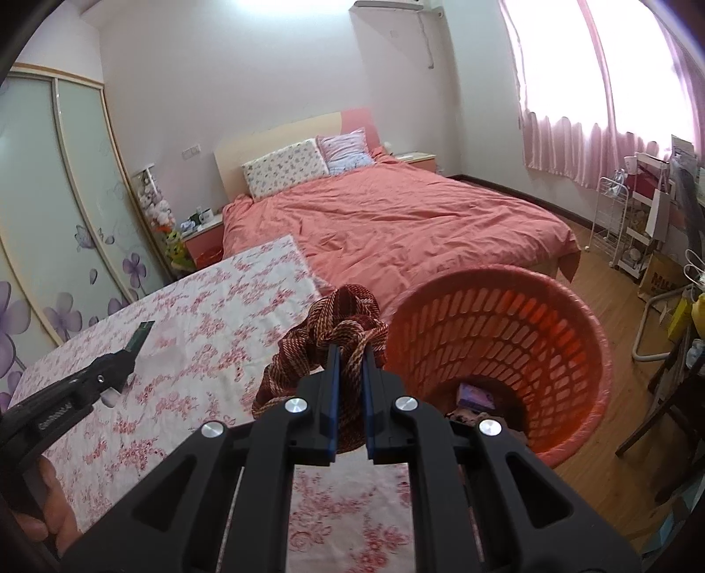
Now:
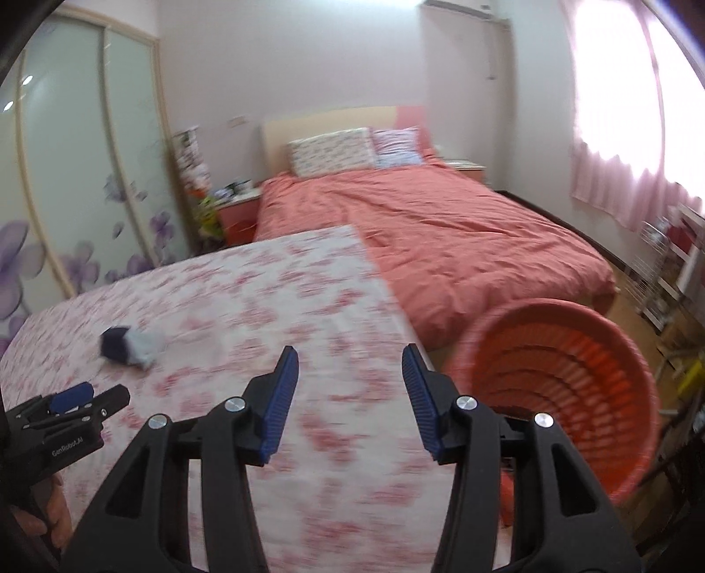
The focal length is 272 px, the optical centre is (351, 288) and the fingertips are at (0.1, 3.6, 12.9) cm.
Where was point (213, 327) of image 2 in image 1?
[178, 341]
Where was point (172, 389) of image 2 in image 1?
[149, 396]
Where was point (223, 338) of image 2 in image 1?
[186, 349]
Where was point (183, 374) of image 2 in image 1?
[157, 383]
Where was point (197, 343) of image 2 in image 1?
[166, 356]
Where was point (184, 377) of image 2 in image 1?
[158, 384]
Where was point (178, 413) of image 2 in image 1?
[154, 413]
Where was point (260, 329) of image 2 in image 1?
[213, 336]
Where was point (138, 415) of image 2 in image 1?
[126, 422]
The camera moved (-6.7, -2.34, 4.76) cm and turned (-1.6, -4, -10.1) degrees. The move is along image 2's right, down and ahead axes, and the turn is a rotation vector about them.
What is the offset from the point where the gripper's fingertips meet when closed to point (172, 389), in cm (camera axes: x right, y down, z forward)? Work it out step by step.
Same point in image 1: (149, 396)
Lens distortion: noticeable, but triangulation still works here
With the camera's turn undone = (149, 396) rotated by (1.6, 4, 10.1) degrees = (165, 349)
Disparity in y = 349 − 389 = -40 px
Pixels from centre = 349 − 288 = 61 px
Depth = (focal length × move down − pixels from centre × move ahead) / disparity = (272 × (-2.34) − 61 × 4.76) / (-40) = (-636.48 − 290.36) / (-40) = -926.84 / (-40) = 23.2 cm
Right of the camera ≈ -19.4 cm
Down from the camera ≈ 11.0 cm
Offset = (right, down, depth) − fingertips = (-19.4, 11.0, 23.2) − (0.1, 3.6, 12.9) = (-19.5, 7.4, 10.3) cm
If I closed now, would that point be between the fingertips? no
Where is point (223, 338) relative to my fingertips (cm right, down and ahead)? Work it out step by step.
Same point in image 1: (186, 349)
Lens distortion: noticeable, but triangulation still works here
With the camera's turn undone = (186, 349) rotated by (1.6, 4, 10.1) degrees = (205, 312)
Disparity in y = 312 − 338 = -26 px
Pixels from centre = 312 − 288 = 24 px
Depth = (focal length × move down − pixels from centre × move ahead) / disparity = (272 × (-2.34) − 24 × 4.76) / (-26) = (-636.48 − 114.24) / (-26) = -750.72 / (-26) = 28.9 cm
Right of the camera ≈ -14.9 cm
Down from the camera ≈ 5.9 cm
Offset = (right, down, depth) − fingertips = (-14.9, 5.9, 28.9) − (0.1, 3.6, 12.9) = (-15.0, 2.3, 16.0) cm
If I closed now, would that point be between the fingertips? no
